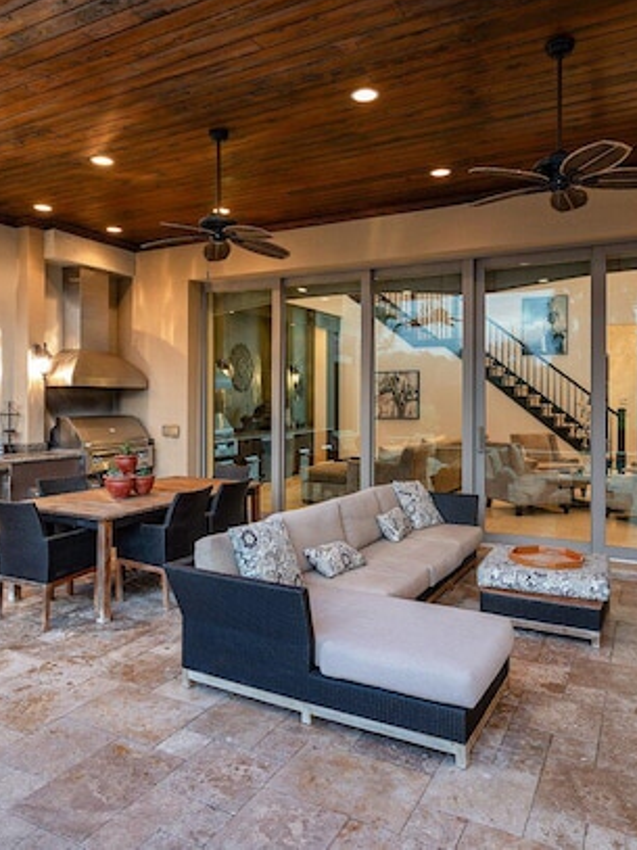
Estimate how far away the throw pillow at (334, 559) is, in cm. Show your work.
Opposite edges: (309, 566), (360, 552)
Physical size ≈ 33.0 cm
Size in the image = √((360 − 309)² + (566 − 552)²) = 53 px
Focal length ≈ 630 px
Depth = focal length × physical size / size in the image = 630 × 33.0 / 53 = 392.3 cm
